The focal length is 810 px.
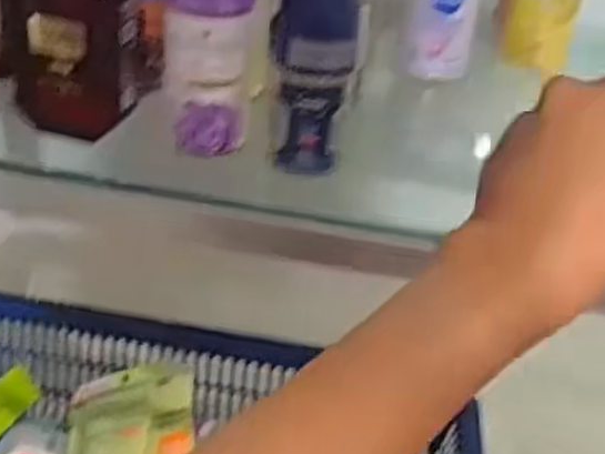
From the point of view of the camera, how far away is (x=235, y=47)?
34.3 cm

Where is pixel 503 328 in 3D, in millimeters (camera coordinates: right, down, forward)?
(63, 32, 261)

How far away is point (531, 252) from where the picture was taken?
0.263m

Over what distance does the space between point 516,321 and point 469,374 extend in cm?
2.3

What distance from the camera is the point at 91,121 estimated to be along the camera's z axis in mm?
361

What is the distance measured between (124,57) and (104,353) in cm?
28.2

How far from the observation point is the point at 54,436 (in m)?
0.502

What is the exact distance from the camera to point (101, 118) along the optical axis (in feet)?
1.181

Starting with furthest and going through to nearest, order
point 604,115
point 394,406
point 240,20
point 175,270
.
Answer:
point 175,270, point 240,20, point 604,115, point 394,406

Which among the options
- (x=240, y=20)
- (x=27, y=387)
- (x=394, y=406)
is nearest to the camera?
(x=394, y=406)

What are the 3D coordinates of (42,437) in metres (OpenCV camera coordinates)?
(-0.160, 0.130, 0.496)

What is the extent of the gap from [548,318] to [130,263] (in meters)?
0.520

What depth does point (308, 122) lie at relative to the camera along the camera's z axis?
34.6 cm

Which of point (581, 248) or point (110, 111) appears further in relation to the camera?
point (110, 111)

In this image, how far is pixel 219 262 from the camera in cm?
76.5

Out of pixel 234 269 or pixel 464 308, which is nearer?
pixel 464 308

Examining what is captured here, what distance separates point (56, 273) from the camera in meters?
0.690

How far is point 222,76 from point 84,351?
289 mm

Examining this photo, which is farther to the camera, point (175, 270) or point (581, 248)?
point (175, 270)

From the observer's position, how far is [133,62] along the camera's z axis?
363mm

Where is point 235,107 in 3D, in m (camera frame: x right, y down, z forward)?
(-0.030, -0.054, 0.360)
